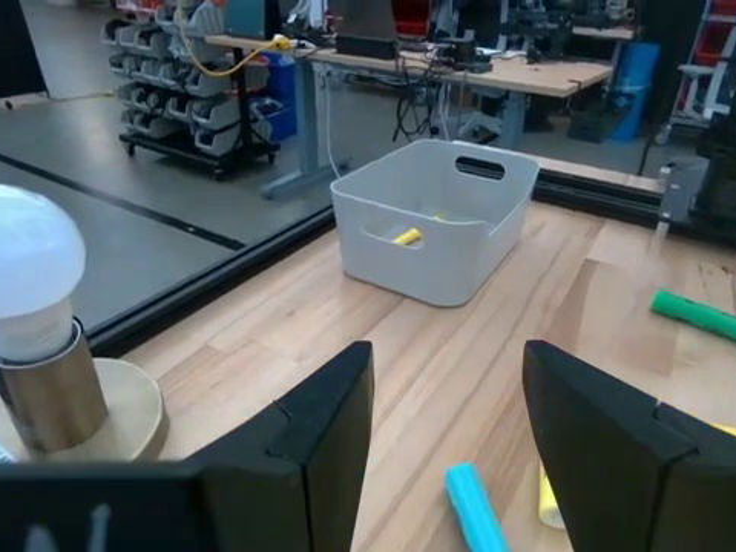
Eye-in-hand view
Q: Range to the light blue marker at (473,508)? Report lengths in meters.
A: 0.24 m
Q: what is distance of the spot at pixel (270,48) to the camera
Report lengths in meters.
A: 2.30 m
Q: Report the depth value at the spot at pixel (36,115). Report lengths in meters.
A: 4.19 m
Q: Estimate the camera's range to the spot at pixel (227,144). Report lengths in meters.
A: 2.98 m
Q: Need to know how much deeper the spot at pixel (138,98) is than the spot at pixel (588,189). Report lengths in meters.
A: 2.49 m
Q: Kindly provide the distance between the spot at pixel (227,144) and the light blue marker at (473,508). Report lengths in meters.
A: 3.00 m
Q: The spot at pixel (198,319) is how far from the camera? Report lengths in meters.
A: 0.40 m
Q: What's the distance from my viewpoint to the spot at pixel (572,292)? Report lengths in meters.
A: 0.44 m
